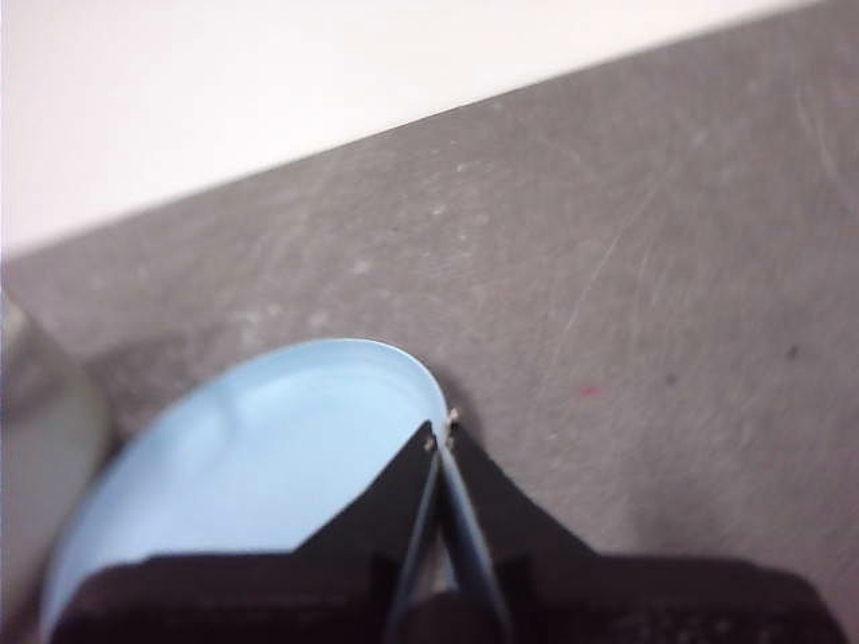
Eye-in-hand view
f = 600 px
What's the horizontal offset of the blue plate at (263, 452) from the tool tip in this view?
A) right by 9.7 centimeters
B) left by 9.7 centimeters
B) left by 9.7 centimeters
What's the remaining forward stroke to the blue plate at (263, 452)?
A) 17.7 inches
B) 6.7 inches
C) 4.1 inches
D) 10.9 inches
B) 6.7 inches
